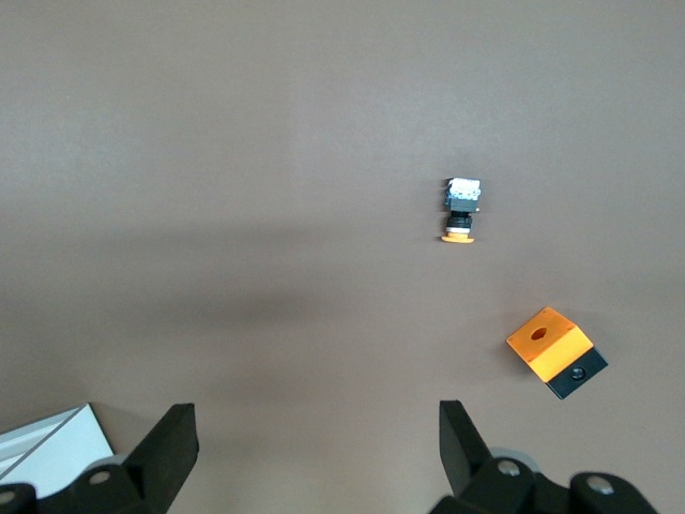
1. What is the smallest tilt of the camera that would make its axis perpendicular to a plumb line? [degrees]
78
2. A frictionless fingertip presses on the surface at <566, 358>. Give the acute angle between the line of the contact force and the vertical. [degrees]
2
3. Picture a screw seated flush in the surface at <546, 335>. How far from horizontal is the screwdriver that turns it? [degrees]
2
